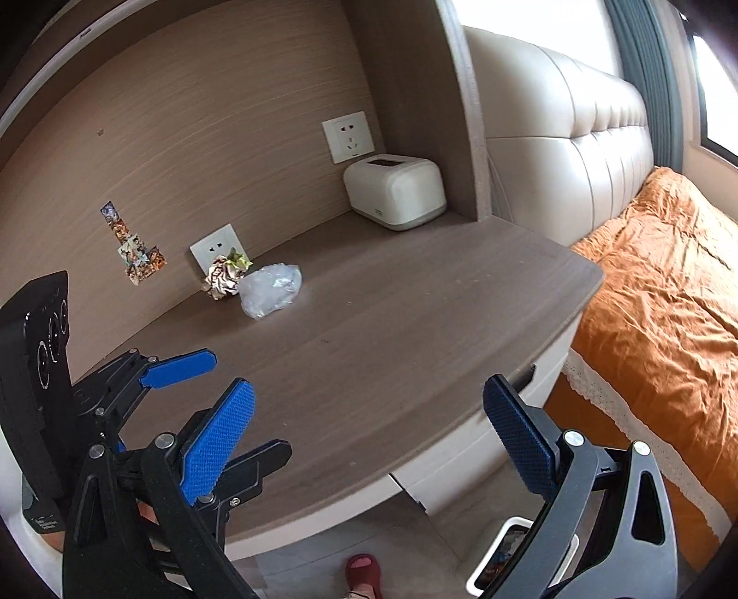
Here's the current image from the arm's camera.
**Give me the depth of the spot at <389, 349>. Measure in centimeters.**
26.1 cm.

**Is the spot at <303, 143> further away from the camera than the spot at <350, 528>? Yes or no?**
No.

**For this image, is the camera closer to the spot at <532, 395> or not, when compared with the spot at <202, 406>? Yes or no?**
No.

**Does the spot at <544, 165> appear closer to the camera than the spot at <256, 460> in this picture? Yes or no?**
No.

